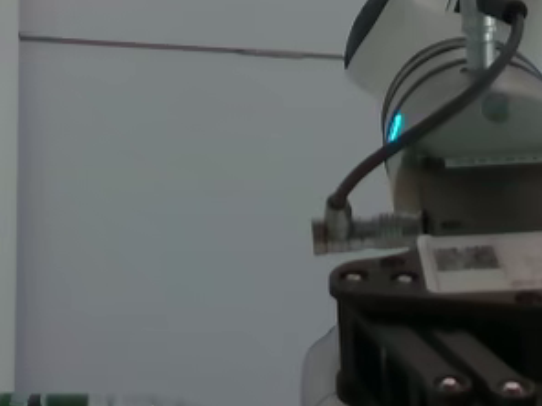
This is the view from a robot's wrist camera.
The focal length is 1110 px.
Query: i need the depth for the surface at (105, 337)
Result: Approximately 92.6 cm
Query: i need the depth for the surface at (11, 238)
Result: Approximately 82.8 cm
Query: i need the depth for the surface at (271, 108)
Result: Approximately 86.1 cm
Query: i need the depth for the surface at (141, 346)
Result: Approximately 93.1 cm
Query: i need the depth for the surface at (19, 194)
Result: Approximately 87.6 cm
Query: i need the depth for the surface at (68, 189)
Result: Approximately 87.8 cm
